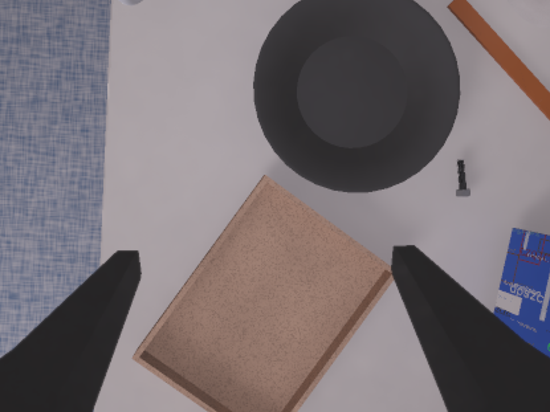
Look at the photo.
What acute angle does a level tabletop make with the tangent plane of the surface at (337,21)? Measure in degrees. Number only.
28
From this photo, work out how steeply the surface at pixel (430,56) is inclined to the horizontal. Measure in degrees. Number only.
28
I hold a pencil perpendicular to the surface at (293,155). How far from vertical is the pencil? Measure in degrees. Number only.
27
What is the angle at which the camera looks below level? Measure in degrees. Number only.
84
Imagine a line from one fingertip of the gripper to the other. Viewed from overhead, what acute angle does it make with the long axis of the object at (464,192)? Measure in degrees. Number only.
86
